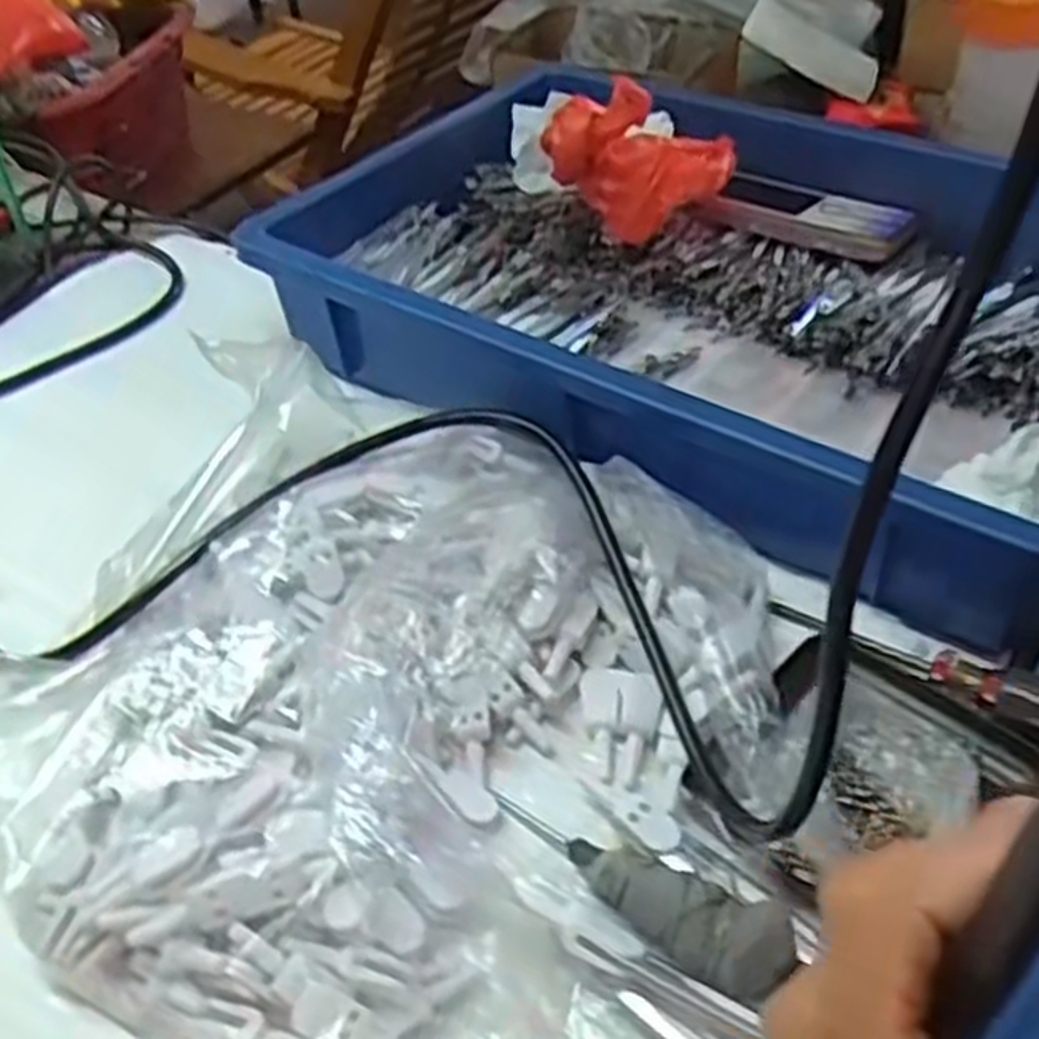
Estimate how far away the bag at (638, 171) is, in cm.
60.1
